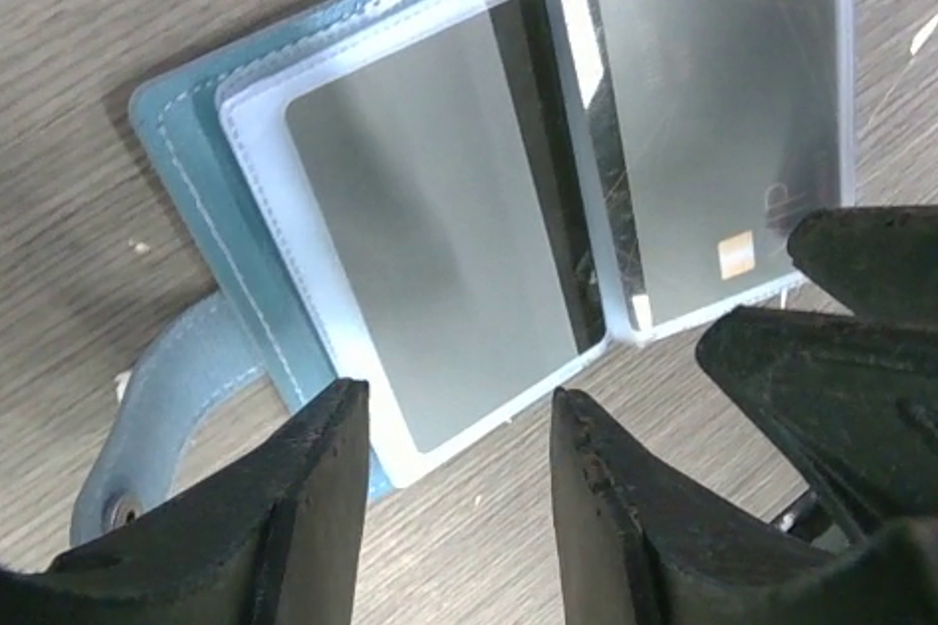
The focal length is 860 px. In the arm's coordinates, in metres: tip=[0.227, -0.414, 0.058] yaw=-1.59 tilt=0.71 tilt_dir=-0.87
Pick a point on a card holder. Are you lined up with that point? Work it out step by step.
Card holder: at (496, 165)
Going straight down, the gripper lands at: (388, 345)
Offset right in the image ≈ 0.023 m
Offset up in the image ≈ 0.033 m
Image right, in the arm's axes = (cos(yaw), sin(yaw)) = (cos(-1.59), sin(-1.59)) = (-0.019, -1.000)
Image up, in the arm's axes = (-sin(yaw), cos(yaw)) = (1.000, -0.019)
Move = offset right · image right + offset up · image up = 0.023 · (-0.019, -1.000) + 0.033 · (1.000, -0.019) = (0.033, -0.024) m
Target = tip + move = (0.227, -0.414) + (0.033, -0.024) = (0.260, -0.438) m
Length of the move = √(0.033² + (-0.024)²) = 0.041 m
Lined up (within 0.02 m)? 0.041 ≥ 0.02, so no
